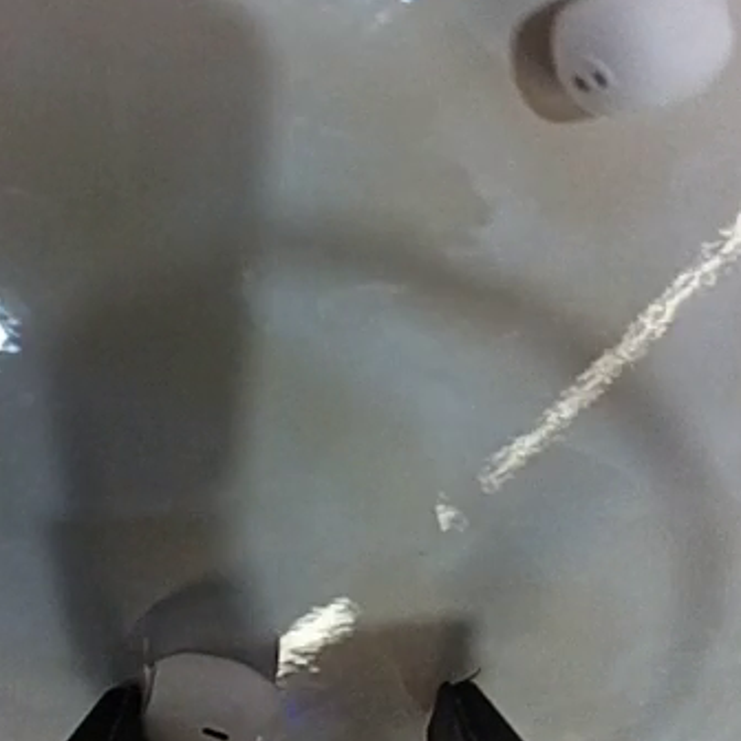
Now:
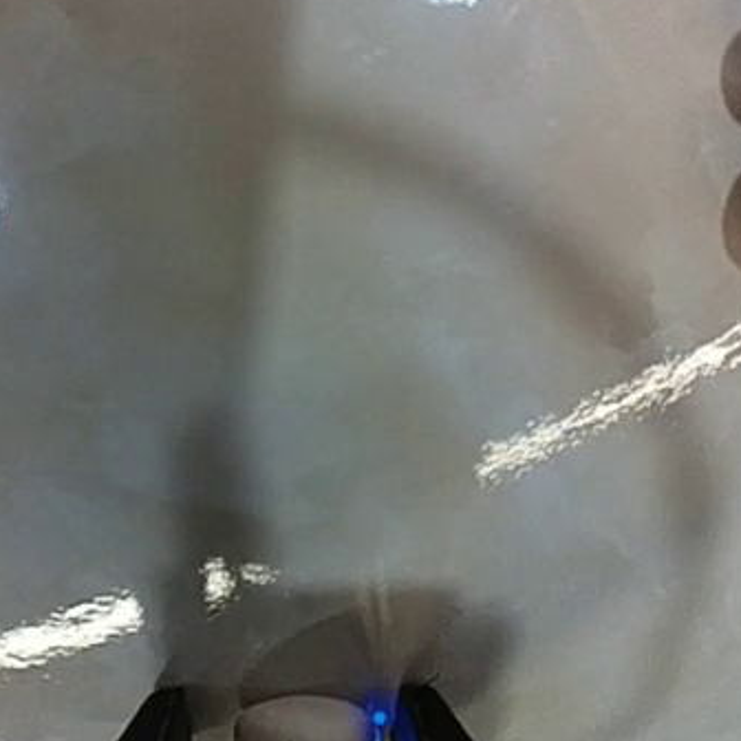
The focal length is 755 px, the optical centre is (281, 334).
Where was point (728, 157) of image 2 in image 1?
[495, 24]
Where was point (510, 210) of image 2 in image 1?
[287, 155]
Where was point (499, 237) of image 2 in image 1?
[288, 183]
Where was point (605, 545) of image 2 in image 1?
[543, 445]
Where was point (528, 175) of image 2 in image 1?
[291, 117]
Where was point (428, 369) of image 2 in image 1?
[275, 328]
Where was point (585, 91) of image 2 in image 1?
[315, 19]
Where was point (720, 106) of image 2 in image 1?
out of view
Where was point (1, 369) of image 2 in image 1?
out of view
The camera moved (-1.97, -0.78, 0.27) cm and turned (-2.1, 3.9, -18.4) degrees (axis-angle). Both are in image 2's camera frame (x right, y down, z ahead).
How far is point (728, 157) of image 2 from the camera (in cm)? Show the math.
Same point in image 1: (495, 24)
Lens distortion: too large to triangulate
Depth by eye ≈ 6.5 cm
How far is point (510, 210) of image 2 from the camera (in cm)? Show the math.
Same point in image 1: (287, 155)
Lens distortion: too large to triangulate
Depth by eye ≈ 6.8 cm
